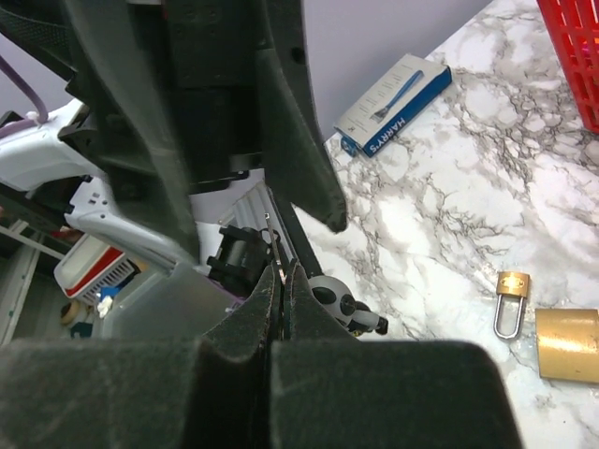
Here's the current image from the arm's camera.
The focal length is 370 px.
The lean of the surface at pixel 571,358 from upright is 84 degrees.
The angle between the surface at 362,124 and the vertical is 89 degrees.
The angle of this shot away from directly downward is 50 degrees.
